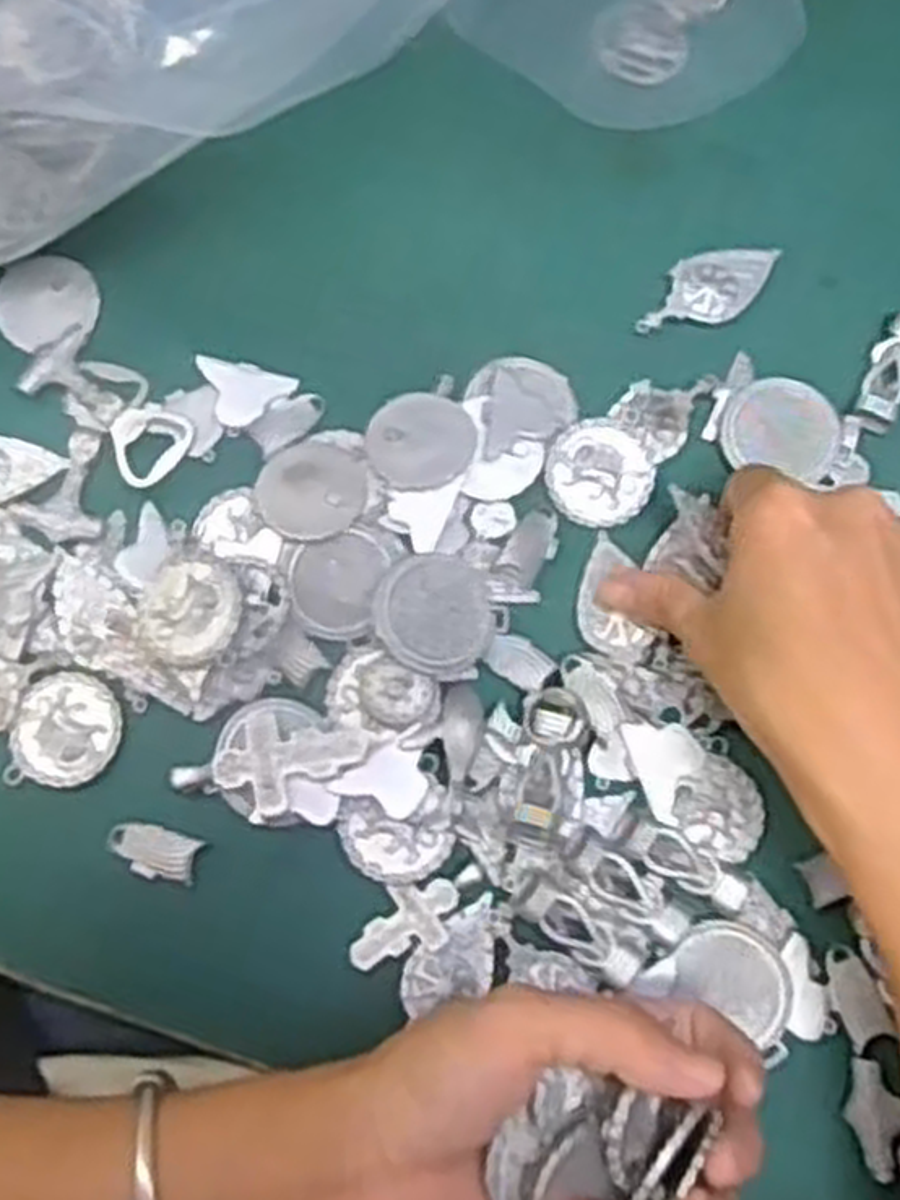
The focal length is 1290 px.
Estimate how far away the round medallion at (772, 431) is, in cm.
45.3
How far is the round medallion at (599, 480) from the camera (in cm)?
45.1
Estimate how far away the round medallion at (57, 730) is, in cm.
43.1
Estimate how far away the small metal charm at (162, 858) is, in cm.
41.8
